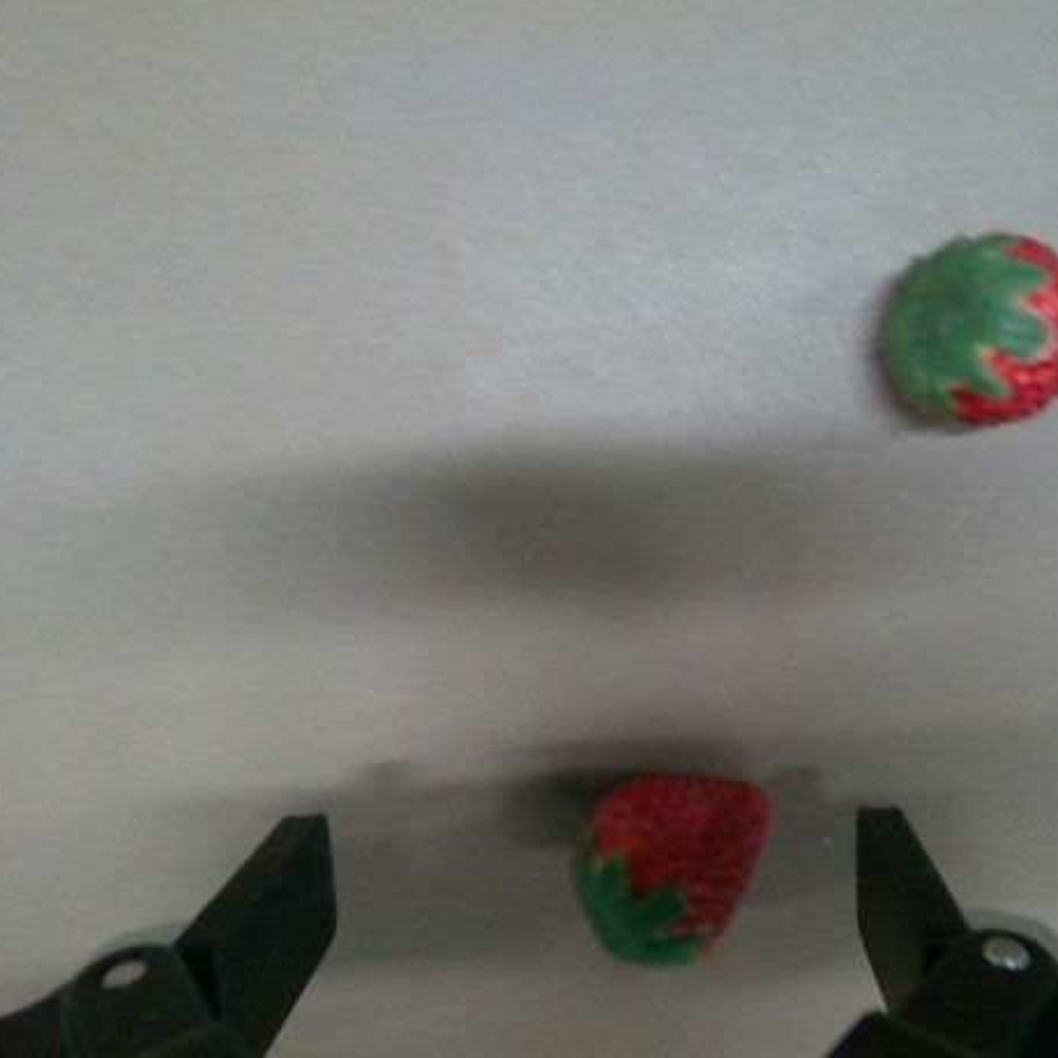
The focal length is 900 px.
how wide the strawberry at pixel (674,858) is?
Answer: 3.0 centimeters
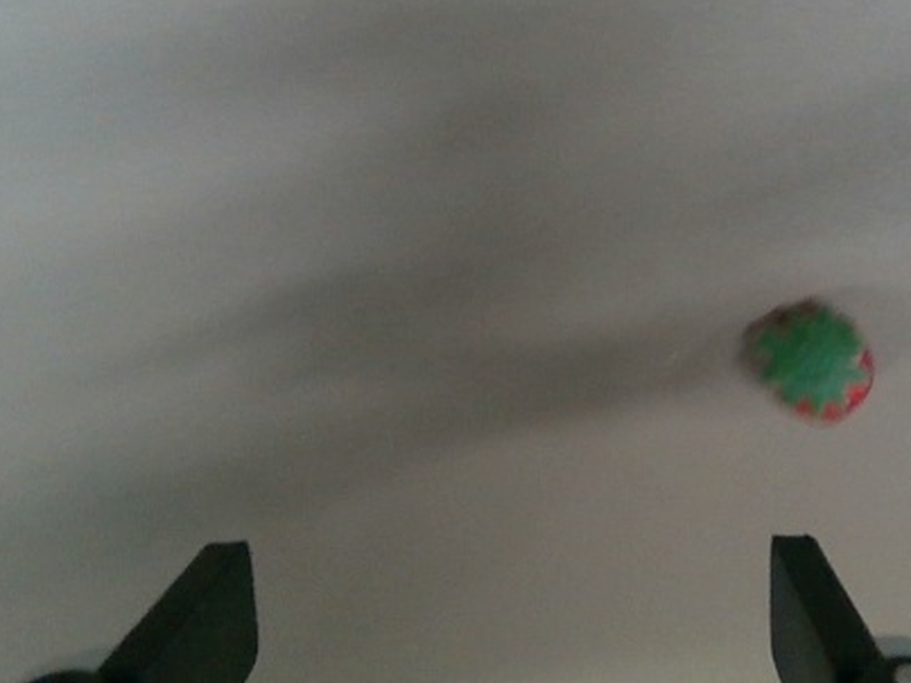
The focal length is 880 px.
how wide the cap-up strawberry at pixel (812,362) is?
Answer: 3.7 centimeters
